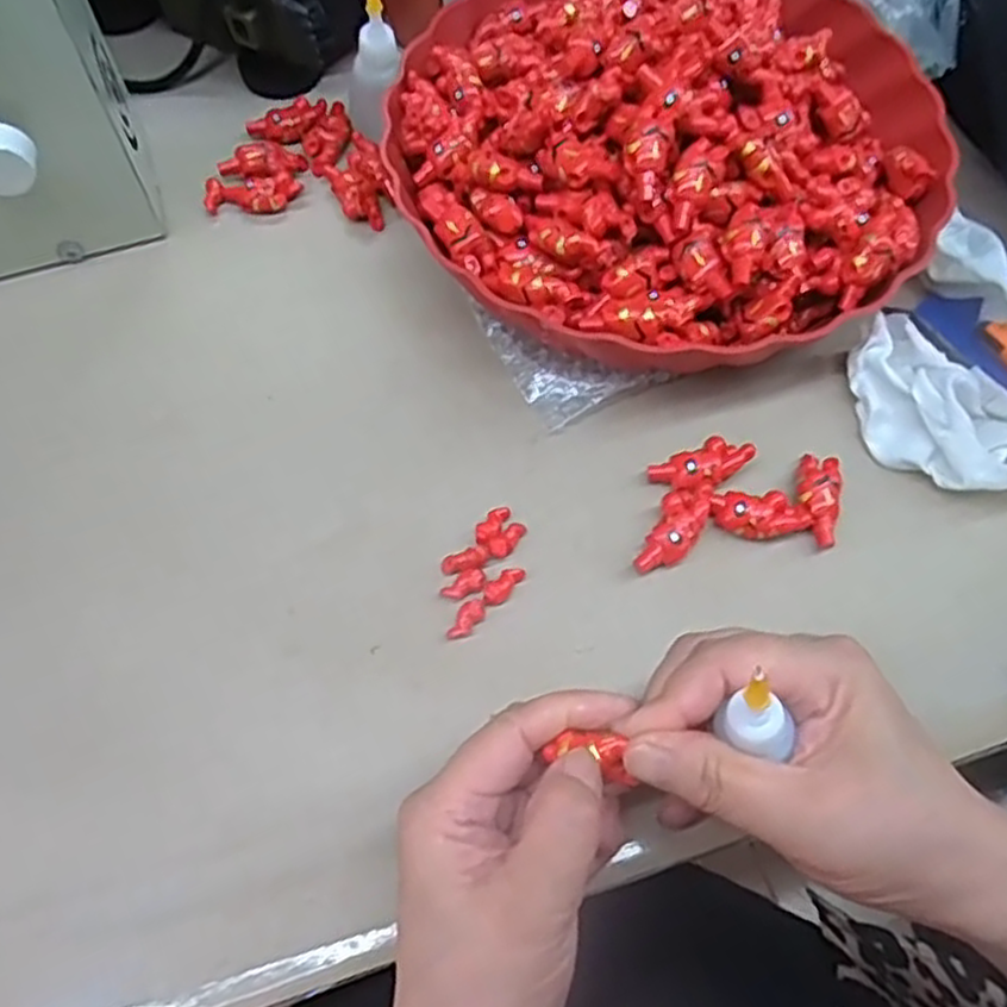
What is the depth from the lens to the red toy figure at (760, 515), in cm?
34.2
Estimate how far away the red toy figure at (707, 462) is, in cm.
35.1
